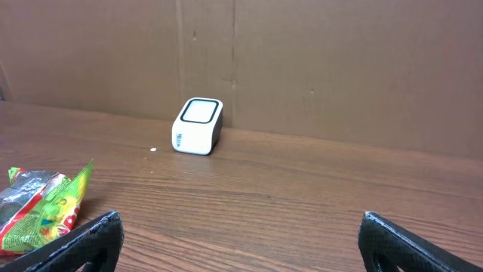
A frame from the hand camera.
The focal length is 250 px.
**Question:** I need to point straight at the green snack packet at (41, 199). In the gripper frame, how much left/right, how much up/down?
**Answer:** left 25.6 cm, down 13.4 cm

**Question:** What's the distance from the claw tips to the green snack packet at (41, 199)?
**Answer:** approx. 33.8 cm

